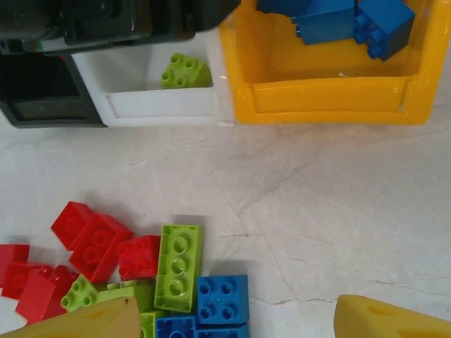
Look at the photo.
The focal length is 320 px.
- If the image were wrongly displayed as its mirror image, which way would one look from the lime brick seen at column 141, row 289 to find the blue brick seen at column 223, row 297, right or left?
- left
- Which way should the camera pan to bring the lime brick seen at column 141, row 289 to the middle of the frame: left or right?
- left
